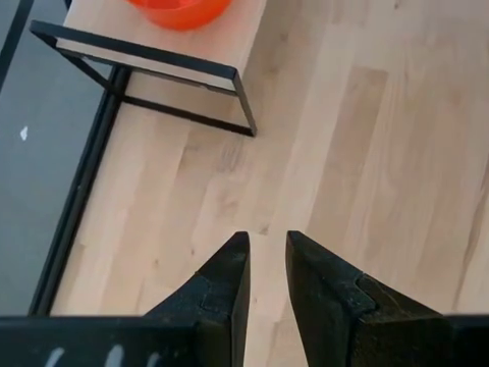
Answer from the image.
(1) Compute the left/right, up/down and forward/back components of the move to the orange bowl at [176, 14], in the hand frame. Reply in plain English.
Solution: 6.8 cm left, 9.9 cm up and 22.2 cm forward, relative to the hand.
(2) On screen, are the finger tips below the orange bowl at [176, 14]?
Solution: Yes.
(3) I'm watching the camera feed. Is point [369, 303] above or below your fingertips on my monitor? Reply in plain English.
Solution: In the camera image, point [369, 303] is below the fingertips.
